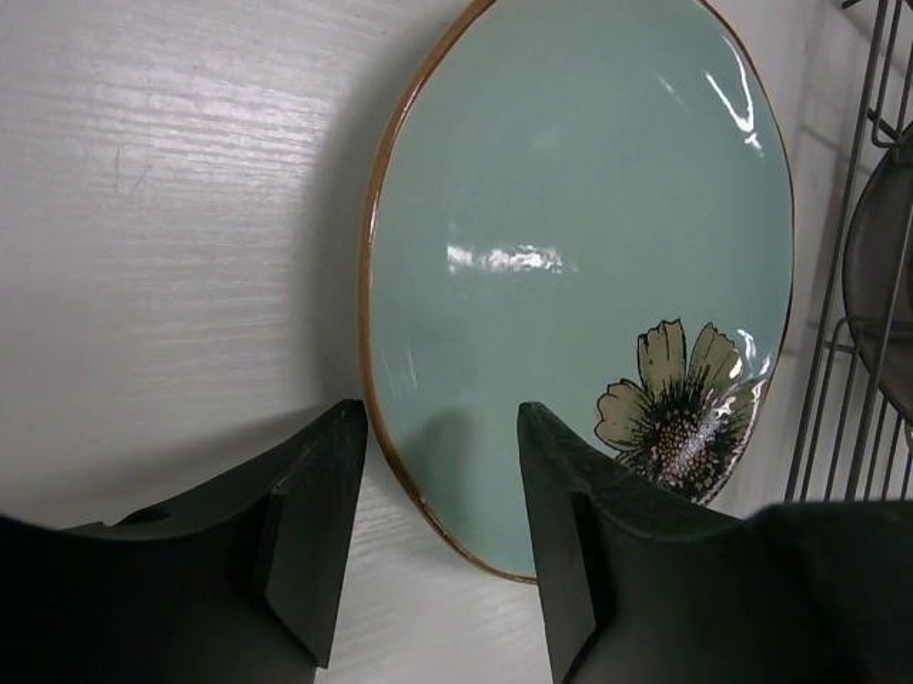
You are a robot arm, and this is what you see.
(1) From the jaws, how far left or right is the dish rack seen at 838,462 in m? Round it. Format: JSON Count right as positive.
Solution: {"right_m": 0.23}
(2) Determine whether the pale-teal dish seen at 578,245 is within 0.1 m of the end-effector fingertips. Format: JSON
Solution: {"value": true}
(3) From the tips of the fingers, how far forward along the approach axis is the dish rack seen at 838,462 in m? Round it. Format: JSON
Solution: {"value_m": 0.07}
